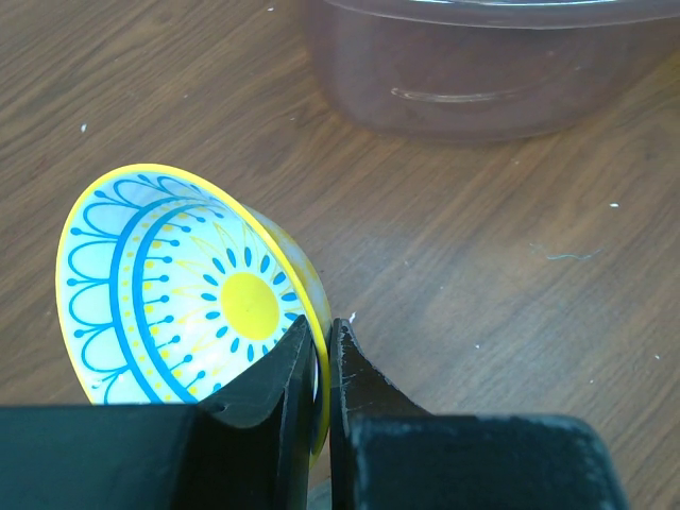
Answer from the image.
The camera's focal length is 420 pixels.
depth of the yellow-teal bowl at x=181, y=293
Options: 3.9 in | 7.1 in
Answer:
7.1 in
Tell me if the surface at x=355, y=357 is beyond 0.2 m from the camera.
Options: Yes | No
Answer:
No
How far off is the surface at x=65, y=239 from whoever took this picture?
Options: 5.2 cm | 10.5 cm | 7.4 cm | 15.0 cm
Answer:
15.0 cm
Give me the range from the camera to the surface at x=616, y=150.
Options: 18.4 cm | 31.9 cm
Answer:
31.9 cm
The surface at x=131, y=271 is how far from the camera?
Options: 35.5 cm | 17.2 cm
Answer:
17.2 cm
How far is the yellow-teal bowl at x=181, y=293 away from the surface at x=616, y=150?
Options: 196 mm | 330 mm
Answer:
330 mm
